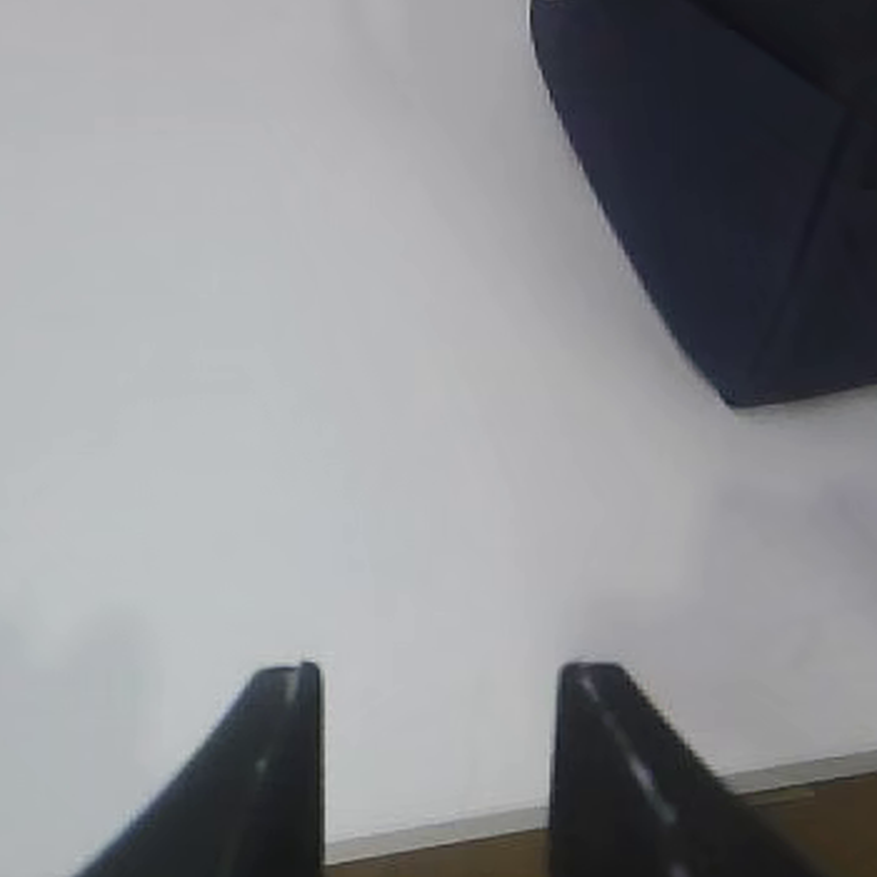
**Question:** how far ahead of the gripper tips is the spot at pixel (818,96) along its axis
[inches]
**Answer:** 9.1 inches in the pointing direction.

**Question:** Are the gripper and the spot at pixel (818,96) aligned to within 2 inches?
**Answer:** nope

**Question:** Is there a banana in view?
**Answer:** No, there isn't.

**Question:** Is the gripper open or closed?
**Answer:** The gripper is open.

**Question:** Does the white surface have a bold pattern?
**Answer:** It looks plain and smooth, with only soft shadows and faint reflections.

